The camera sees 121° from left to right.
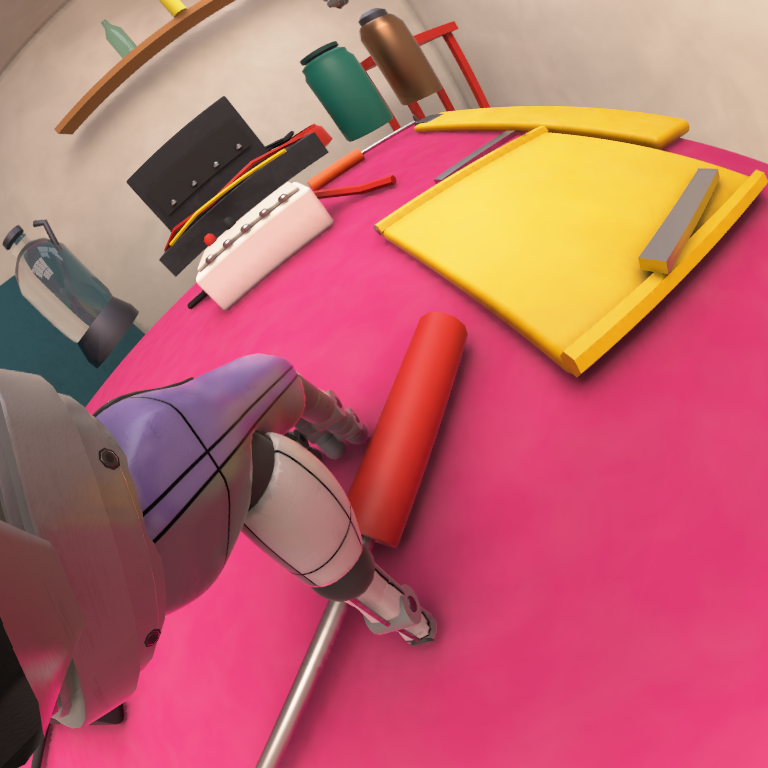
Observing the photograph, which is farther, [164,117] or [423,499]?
[164,117]

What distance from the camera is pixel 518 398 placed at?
0.185 m

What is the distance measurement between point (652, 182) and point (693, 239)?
97 mm

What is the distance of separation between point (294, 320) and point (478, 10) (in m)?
2.382

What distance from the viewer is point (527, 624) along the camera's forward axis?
0.382ft

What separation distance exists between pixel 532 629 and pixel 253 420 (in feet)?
0.429

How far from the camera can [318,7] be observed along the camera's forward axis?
4.807ft

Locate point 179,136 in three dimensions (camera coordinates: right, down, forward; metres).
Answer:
(-0.764, -0.925, 0.988)

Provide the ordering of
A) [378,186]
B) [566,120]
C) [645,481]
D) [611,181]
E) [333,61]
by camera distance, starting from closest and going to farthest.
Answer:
1. [645,481]
2. [611,181]
3. [566,120]
4. [378,186]
5. [333,61]

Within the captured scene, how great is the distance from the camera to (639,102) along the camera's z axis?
1021 mm

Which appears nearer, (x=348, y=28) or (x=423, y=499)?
(x=423, y=499)

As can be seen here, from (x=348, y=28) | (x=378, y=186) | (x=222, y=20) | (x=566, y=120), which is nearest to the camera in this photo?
(x=566, y=120)

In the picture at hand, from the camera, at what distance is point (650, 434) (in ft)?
0.439

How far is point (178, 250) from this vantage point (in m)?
1.155

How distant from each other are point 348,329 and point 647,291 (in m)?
0.230

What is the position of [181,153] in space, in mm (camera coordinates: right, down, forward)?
(-763, -868, 1031)

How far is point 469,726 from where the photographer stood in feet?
0.320

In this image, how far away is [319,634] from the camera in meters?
0.135

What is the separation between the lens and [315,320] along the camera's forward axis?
1.148ft

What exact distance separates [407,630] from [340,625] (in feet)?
0.126

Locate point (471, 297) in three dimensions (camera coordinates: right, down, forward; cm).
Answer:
(6.3, -6.2, 25.2)

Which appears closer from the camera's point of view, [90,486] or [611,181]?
[90,486]

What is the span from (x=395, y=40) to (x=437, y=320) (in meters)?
1.426
